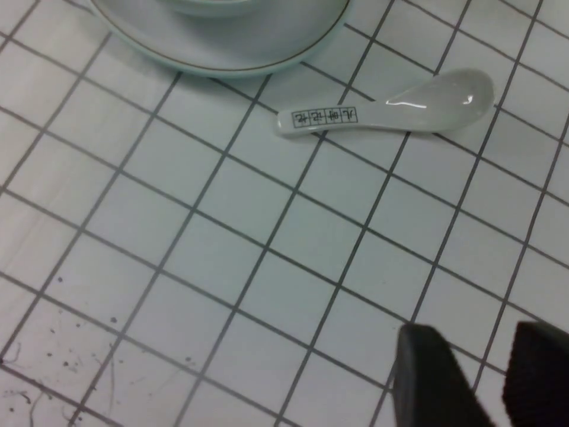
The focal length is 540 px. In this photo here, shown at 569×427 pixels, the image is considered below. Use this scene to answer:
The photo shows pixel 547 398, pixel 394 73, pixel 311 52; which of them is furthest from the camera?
pixel 394 73

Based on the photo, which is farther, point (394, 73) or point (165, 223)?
point (394, 73)

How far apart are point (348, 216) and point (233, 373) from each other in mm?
115

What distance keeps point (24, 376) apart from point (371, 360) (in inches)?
7.32

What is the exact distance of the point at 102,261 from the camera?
0.296 m

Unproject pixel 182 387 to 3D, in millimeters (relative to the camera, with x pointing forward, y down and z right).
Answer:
(286, 93, -55)

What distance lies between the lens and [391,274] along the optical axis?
0.323 m

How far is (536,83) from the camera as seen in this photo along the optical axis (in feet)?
1.239

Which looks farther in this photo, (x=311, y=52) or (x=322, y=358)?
(x=311, y=52)

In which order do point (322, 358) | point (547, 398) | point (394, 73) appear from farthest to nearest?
point (394, 73) → point (322, 358) → point (547, 398)

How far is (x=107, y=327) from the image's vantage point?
28.8 cm

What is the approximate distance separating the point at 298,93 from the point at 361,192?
0.247 ft

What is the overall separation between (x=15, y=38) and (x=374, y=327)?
27.2cm

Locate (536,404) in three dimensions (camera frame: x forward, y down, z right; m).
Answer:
(0.096, 0.034, 0.045)

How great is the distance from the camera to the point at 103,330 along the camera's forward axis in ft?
0.941

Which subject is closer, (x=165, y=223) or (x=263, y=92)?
(x=165, y=223)

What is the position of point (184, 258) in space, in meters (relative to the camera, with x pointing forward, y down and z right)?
(0.304, 0.025, -0.057)

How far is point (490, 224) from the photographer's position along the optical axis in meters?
0.343

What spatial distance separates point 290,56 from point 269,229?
0.107 m

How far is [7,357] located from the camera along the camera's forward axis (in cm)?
27.6

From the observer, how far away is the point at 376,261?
0.323m

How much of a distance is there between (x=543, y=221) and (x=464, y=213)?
0.177 ft

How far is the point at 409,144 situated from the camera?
34.8cm
